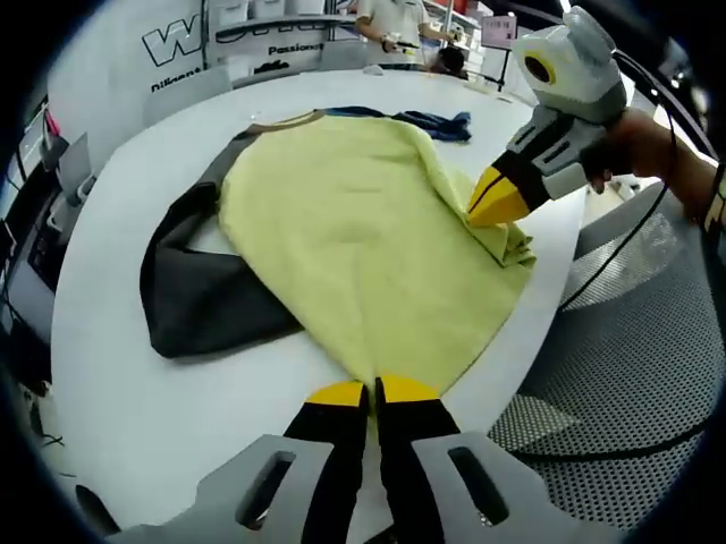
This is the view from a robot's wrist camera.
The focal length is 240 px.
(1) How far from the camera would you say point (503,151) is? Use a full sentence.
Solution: The camera depth at point (503,151) is 34.5 cm.
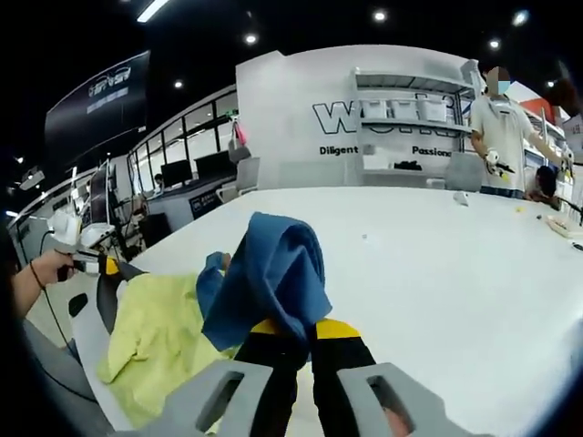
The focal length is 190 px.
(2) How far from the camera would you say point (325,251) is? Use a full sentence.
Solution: The camera depth at point (325,251) is 41.9 cm.
